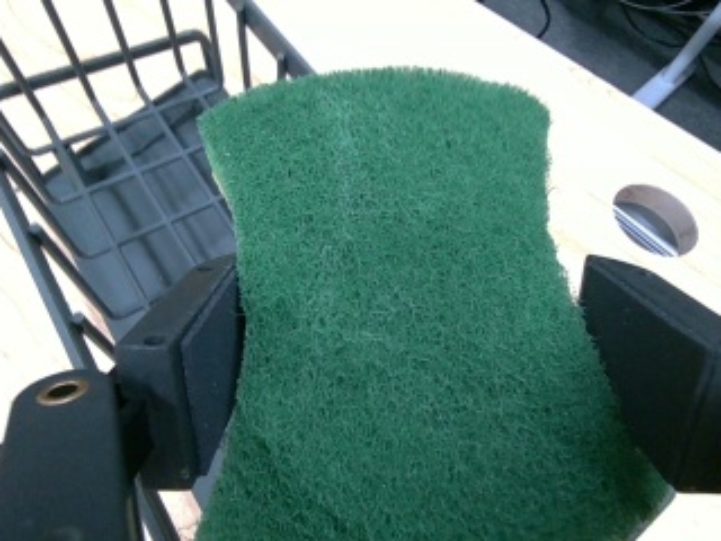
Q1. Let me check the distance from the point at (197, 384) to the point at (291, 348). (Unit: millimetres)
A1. 17 mm

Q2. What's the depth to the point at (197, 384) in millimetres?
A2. 69 mm

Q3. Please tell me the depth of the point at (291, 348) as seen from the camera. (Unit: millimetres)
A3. 81 mm

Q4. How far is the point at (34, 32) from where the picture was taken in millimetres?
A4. 290 mm

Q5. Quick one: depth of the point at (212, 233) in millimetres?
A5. 189 mm

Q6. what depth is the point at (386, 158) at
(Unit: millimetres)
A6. 90 mm

